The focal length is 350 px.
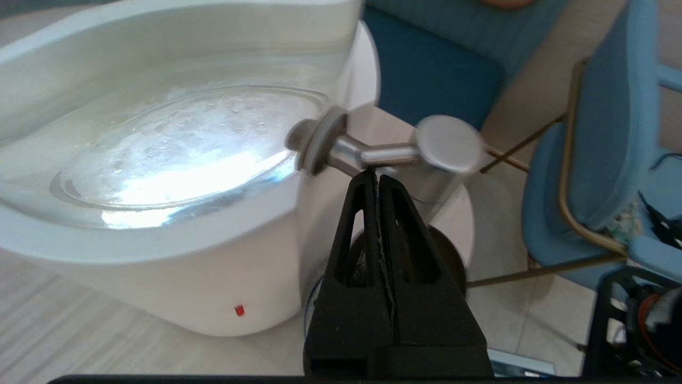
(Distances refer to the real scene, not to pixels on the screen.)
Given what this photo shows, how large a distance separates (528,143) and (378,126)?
99.7 centimetres

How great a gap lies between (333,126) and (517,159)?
4.742 feet

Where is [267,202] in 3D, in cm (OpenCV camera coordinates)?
(-3.2, 0.2, 14.6)

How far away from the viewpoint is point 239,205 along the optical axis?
0.144 metres

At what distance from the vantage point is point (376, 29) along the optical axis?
1.072m

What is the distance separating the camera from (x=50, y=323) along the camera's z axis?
1.077 feet

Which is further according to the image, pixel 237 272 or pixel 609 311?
pixel 609 311

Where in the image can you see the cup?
(452, 256)

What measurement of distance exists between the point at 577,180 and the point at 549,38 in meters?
0.512

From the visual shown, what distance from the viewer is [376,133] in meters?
0.485

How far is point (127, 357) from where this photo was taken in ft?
1.048

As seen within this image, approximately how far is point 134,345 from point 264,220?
0.279 metres

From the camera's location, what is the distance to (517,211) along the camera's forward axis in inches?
54.27

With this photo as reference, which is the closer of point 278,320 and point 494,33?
point 278,320

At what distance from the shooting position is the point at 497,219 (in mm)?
1355

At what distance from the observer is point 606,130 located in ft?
1.973

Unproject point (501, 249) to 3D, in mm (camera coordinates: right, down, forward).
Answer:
(590, 196, 1294)

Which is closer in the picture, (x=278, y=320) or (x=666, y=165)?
(x=278, y=320)
